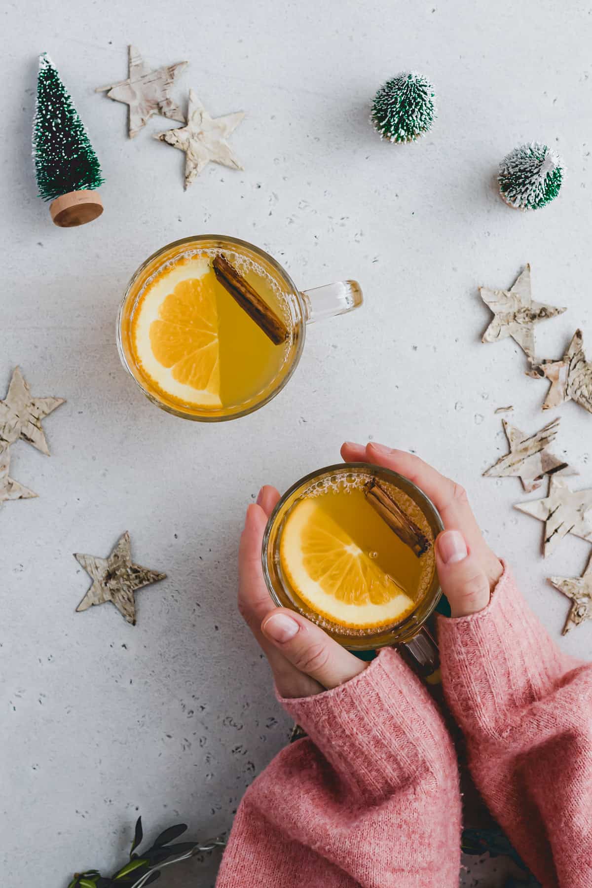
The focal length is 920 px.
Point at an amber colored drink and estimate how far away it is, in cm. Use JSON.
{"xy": [351, 555], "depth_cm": 41.5}
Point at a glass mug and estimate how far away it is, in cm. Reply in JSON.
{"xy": [215, 328], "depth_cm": 42.3}
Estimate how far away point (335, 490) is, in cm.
41.8
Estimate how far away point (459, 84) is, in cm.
46.5
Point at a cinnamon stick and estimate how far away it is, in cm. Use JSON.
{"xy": [249, 300], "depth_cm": 42.2}
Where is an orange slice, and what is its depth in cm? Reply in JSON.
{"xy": [182, 335], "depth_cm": 42.3}
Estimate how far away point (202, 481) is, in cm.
45.8
